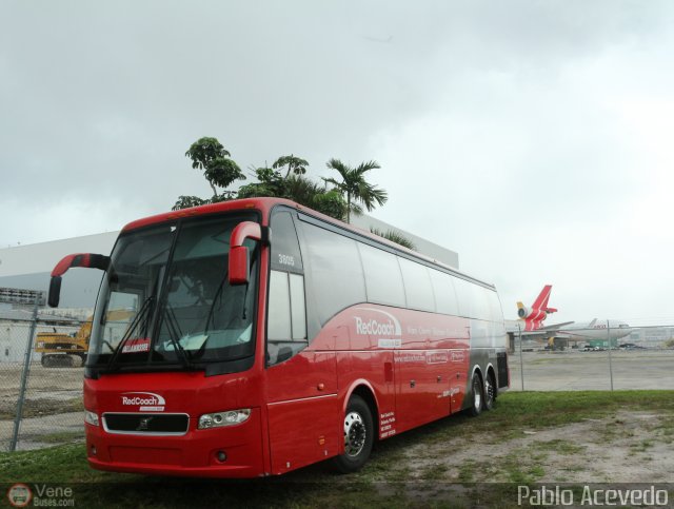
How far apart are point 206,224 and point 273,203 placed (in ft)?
2.48

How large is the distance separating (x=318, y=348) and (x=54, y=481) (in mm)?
3553

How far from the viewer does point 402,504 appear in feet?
18.6

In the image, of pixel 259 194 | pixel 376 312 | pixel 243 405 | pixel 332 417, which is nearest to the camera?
pixel 243 405

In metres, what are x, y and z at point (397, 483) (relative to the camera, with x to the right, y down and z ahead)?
(0.70, 2.63, 6.61)

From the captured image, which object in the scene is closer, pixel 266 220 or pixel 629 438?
pixel 266 220

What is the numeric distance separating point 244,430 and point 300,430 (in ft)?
2.76

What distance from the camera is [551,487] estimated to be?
19.8 feet

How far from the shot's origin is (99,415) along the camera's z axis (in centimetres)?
588

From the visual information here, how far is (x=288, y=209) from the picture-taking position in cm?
666

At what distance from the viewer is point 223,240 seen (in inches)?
237

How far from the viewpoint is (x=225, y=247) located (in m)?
5.94

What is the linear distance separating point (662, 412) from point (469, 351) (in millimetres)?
4010

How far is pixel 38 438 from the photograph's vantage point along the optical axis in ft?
34.7

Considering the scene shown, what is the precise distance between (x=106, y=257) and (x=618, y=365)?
3247 cm

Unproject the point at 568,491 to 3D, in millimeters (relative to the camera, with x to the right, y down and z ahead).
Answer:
(2352, 2411, 5852)

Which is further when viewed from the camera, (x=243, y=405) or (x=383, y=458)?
(x=383, y=458)

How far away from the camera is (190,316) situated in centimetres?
567

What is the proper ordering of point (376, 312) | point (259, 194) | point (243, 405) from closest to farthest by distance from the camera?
point (243, 405) → point (376, 312) → point (259, 194)

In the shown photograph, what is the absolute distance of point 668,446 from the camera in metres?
8.18

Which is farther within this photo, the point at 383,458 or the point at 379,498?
the point at 383,458

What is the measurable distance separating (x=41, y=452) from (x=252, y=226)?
18.8ft

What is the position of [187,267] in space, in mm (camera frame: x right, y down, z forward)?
(-1549, 131, 5980)
